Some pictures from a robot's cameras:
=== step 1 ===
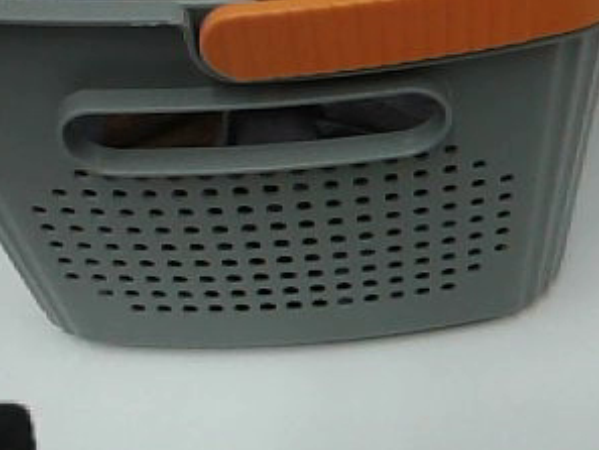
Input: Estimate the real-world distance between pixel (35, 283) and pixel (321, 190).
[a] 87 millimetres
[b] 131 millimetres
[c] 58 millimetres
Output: b
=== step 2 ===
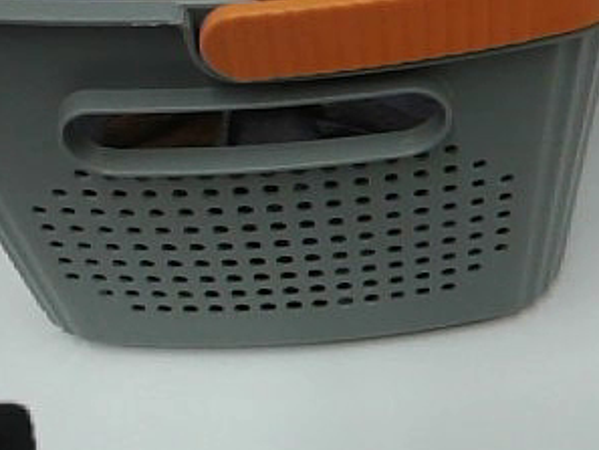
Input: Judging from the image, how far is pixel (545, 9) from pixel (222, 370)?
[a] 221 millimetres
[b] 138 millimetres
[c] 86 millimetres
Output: a
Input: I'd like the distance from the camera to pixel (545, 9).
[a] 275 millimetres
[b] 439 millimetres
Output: a
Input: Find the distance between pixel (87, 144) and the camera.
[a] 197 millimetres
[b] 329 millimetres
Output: b
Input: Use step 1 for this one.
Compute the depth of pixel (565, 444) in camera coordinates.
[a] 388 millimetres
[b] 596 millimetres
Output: a
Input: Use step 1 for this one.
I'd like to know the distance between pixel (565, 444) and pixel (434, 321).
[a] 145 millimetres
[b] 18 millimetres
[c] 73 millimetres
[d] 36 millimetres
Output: c
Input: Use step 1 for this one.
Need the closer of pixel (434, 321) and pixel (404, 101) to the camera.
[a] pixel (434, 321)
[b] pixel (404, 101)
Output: b
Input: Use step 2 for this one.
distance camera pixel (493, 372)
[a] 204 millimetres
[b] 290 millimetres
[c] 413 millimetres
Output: c
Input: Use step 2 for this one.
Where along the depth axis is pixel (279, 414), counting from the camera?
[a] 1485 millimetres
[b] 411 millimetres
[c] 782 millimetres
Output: b
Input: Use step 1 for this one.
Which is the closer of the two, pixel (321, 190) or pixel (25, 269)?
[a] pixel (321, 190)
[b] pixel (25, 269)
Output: a
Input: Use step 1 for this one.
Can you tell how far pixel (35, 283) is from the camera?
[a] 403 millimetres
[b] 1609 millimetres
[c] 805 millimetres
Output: a
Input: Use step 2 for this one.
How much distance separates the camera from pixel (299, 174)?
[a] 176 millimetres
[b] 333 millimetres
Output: b
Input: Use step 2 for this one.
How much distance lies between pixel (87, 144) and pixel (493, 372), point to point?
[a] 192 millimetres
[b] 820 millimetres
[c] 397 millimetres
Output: a
